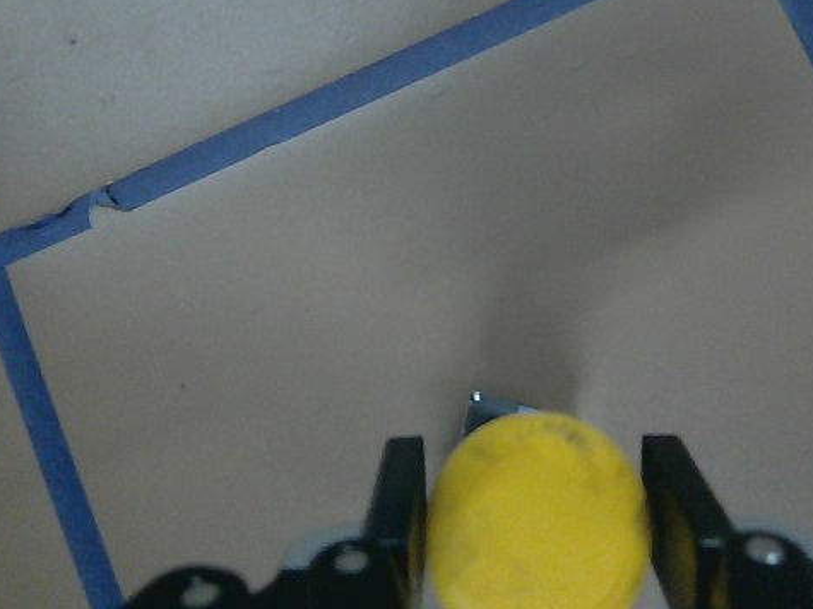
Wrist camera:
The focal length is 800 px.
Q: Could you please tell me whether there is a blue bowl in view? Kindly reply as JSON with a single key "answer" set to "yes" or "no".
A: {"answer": "no"}
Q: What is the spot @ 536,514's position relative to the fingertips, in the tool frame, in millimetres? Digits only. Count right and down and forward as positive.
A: (+0, +1, -9)
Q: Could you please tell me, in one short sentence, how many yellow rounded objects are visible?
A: There is one yellow rounded object.
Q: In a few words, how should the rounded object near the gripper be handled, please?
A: Grip gently from both sides.
